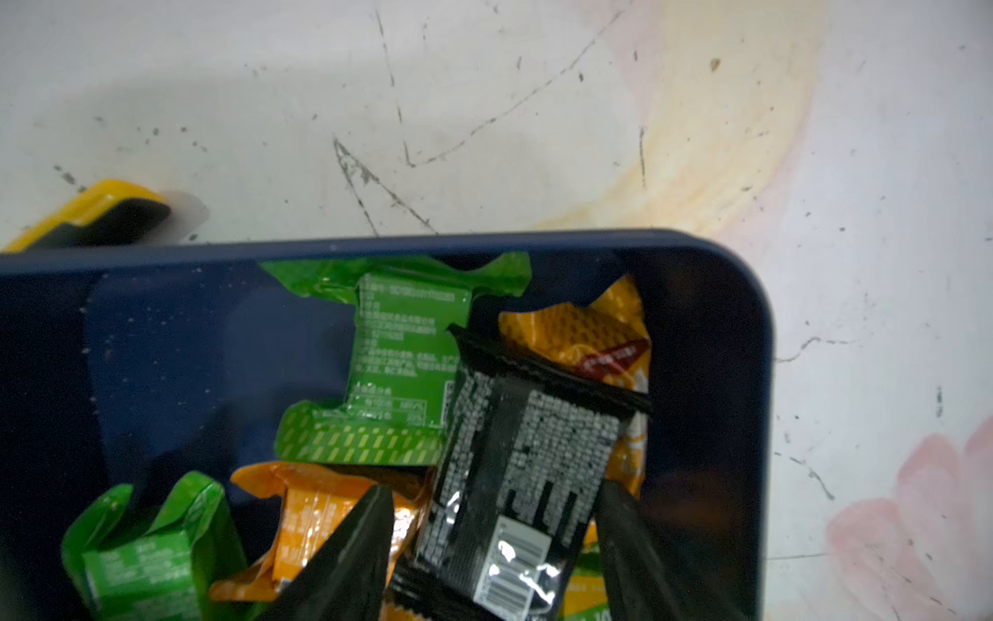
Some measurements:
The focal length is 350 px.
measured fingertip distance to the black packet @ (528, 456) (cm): 1.7
